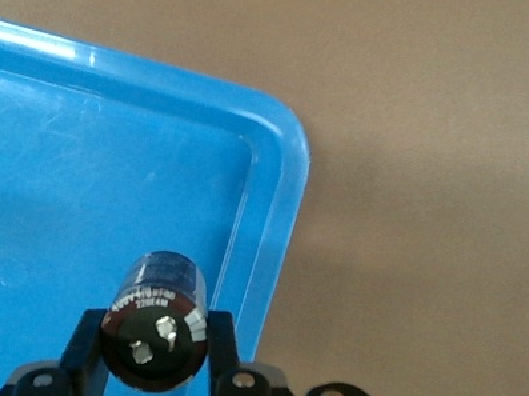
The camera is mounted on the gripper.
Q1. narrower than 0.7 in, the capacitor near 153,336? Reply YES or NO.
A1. NO

